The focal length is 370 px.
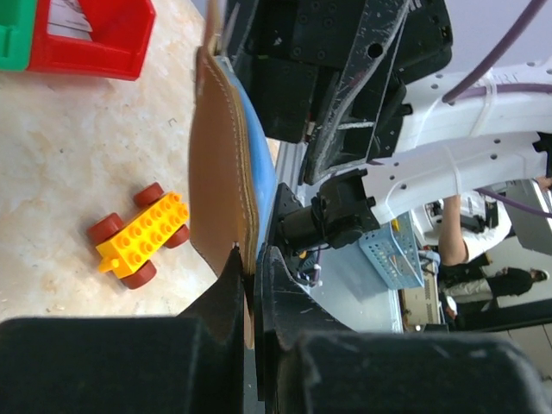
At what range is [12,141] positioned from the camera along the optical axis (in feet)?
0.864

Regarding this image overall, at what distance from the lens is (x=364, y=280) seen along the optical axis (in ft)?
2.766

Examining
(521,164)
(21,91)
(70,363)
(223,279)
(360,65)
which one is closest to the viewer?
(70,363)

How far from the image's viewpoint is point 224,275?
0.367 feet

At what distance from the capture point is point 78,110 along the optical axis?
327 millimetres

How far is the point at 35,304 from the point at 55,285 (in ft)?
0.062

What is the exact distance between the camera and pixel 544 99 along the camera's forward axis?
1.141ft

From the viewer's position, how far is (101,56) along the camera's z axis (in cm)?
31.6

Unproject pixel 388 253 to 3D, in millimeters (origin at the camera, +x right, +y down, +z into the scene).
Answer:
(261, 107, 881)

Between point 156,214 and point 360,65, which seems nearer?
point 360,65

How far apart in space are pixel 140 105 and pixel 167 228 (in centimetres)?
15.8

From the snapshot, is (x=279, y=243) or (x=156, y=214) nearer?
(x=156, y=214)

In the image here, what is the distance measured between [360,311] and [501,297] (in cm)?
335.7

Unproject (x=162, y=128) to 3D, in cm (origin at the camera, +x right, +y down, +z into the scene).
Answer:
(-13.1, -9.1, 42.3)

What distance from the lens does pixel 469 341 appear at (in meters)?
0.034

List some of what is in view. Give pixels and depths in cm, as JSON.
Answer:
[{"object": "toy car", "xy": [139, 235], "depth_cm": 29.7}]

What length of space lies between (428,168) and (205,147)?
377mm

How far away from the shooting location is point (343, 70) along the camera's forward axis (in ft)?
0.697
